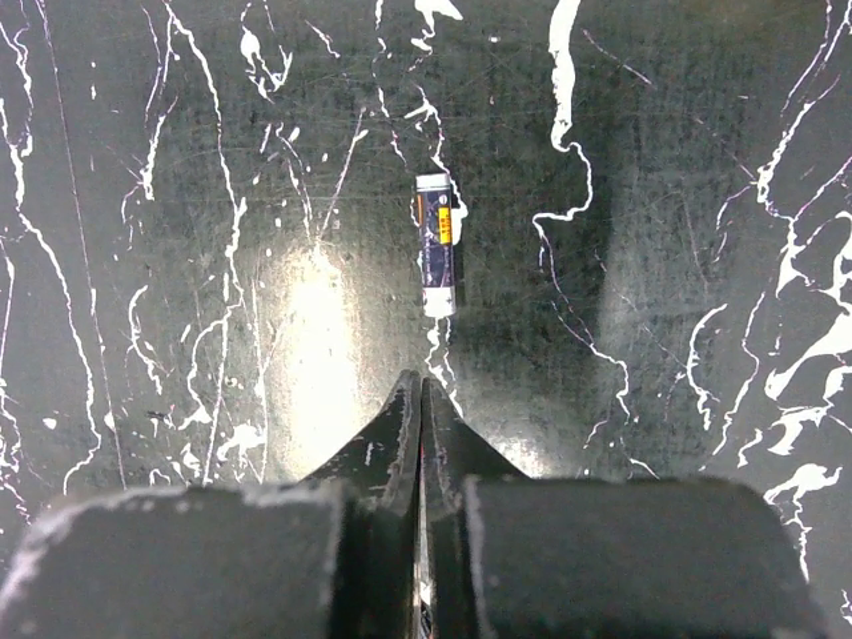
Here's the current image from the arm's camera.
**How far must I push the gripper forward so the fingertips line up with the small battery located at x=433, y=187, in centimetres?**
Around 4.6 centimetres

